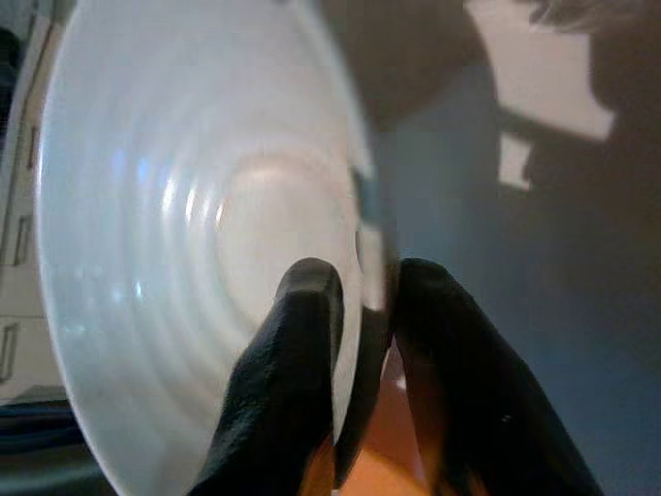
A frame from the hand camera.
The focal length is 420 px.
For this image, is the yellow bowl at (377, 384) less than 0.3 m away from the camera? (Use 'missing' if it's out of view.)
missing
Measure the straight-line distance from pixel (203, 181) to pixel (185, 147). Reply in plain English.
Just about 0.014 m.
